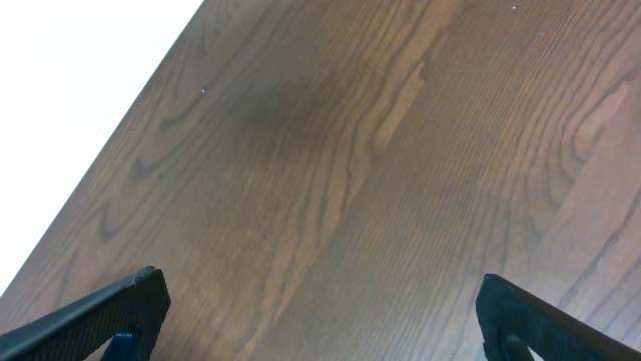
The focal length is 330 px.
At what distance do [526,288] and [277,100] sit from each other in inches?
13.54

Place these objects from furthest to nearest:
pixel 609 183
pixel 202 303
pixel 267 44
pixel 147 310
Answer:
pixel 267 44 > pixel 202 303 > pixel 609 183 > pixel 147 310

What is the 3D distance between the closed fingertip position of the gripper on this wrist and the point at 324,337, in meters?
0.283

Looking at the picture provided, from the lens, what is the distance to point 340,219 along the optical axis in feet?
1.206

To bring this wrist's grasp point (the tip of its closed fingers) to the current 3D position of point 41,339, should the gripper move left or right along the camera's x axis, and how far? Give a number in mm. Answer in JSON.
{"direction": "left", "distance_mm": 48}

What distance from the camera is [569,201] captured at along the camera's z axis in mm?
315

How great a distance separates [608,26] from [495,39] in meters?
0.108

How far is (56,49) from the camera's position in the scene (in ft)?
1.185

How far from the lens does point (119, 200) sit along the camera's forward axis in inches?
17.71

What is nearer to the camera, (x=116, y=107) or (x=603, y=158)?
(x=603, y=158)

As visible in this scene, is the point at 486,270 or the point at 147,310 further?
the point at 486,270

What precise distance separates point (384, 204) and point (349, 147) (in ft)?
0.255

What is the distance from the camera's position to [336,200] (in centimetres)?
37.4

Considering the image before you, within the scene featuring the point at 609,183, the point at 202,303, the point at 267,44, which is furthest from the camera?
the point at 267,44

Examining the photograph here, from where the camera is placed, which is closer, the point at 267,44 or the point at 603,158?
the point at 603,158

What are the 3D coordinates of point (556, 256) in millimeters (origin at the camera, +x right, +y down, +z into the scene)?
(228, 74, 308)

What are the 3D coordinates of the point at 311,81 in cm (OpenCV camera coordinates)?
(-0.7, -12.4, 41.5)

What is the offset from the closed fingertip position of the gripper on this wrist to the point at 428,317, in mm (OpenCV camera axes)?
(111, 103, 229)

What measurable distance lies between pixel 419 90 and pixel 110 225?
17.38 inches

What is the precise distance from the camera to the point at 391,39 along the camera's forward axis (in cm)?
40.0

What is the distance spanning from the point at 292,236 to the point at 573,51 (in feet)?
1.196

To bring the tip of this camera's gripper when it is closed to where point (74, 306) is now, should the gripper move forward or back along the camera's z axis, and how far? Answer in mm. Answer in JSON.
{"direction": "back", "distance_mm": 27}

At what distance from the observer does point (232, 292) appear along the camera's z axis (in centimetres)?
38.0

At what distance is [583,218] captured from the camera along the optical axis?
309 millimetres

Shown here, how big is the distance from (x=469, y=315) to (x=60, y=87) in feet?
1.701

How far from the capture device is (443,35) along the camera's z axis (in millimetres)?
385

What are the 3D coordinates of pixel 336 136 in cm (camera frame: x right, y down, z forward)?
(2.2, -5.1, 39.1)
